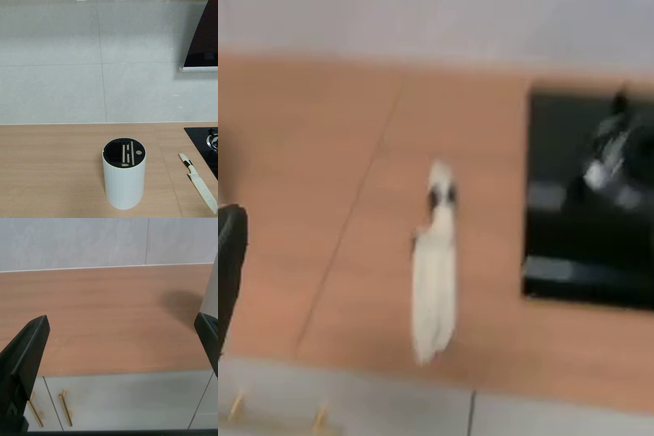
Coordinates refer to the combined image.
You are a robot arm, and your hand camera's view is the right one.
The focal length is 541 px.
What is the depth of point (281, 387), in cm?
45.5
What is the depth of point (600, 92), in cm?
79.0
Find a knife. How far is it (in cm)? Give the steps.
Pixel: (434, 265)
Edge pixels: (411, 262), (457, 262)
Apparent size = 457 - 411 = 46 px
Real size ~ 4.5 cm
Depth = focal length * real size / apparent size = 541 * 4.5 / 46 = 52.9 cm
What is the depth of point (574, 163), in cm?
65.4
